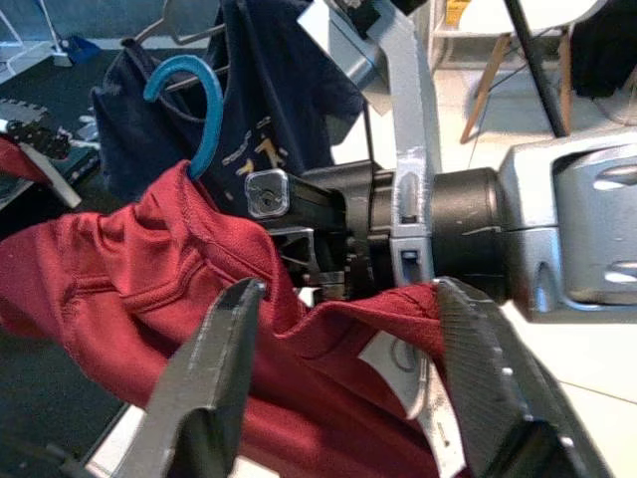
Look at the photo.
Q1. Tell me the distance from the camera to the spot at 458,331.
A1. 9.1 cm

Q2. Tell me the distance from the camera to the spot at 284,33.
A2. 56.0 cm

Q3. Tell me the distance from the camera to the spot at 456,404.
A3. 8.9 cm

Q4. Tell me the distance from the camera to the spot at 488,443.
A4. 7.3 cm

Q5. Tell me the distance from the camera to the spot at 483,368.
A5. 7.7 cm

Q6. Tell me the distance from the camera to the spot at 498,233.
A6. 12.5 cm

